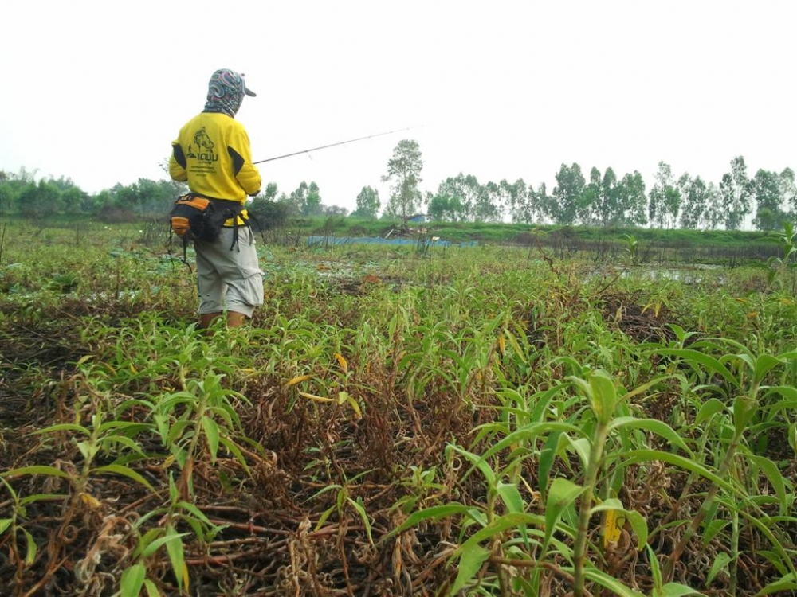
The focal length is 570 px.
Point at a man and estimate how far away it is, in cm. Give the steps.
Position in the image: (229, 181)
Opposite edges: (214, 73), (231, 326)
Apparent span = sqrt((231 - 214)**2 + (326 - 73)**2) = 254 px
True span ~ 129.6 cm
Depth = focal length * true span / apparent span = 570 * 129.6 / 254 = 290.8 cm
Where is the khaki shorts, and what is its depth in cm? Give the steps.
Position in the image: (229, 274)
Opposite edges: (229, 310), (230, 228)
Apparent span = sqrt((230 - 229)**2 + (310 - 228)**2) = 82 px
True span ~ 42.6 cm
Depth = focal length * true span / apparent span = 570 * 42.6 / 82 = 296.1 cm
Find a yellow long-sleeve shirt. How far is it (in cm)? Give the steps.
Position in the image: (215, 158)
Opposite edges: (184, 126), (251, 195)
Apparent span = sqrt((251 - 184)**2 + (195 - 126)**2) = 96 px
True span ~ 48.6 cm
Depth = focal length * true span / apparent span = 570 * 48.6 / 96 = 288.6 cm
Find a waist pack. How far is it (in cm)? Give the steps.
Position in the image: (202, 219)
Opposite edges: (169, 221), (240, 214)
Apparent span = sqrt((240 - 169)**2 + (221 - 214)**2) = 71 px
True span ~ 34.8 cm
Depth = focal length * true span / apparent span = 570 * 34.8 / 71 = 279.4 cm
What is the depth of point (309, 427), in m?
1.704
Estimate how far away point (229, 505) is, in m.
1.476
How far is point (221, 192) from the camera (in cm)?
288.7
